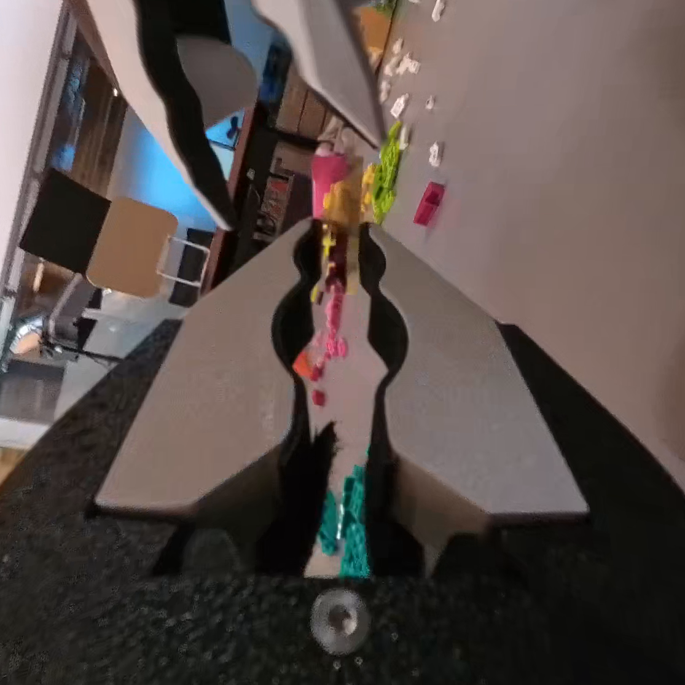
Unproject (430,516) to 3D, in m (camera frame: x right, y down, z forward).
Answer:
(0.012, 0.024, 0.073)

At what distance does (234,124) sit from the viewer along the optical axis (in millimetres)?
2317

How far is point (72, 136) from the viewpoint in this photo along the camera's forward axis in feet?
11.95

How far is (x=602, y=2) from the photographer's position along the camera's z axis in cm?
15.9

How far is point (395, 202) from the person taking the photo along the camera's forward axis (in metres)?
0.35

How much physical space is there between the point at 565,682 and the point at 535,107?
0.20 m

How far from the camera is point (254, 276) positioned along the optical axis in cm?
10.7

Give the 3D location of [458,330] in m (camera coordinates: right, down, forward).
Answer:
(0.022, -0.003, 0.095)

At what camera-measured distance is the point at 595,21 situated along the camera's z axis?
0.16 metres

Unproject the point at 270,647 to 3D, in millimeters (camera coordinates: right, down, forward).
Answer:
(-7, 29, 52)

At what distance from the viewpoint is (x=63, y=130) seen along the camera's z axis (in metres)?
3.60

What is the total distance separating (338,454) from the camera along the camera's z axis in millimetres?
356

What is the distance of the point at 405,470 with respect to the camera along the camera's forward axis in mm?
73
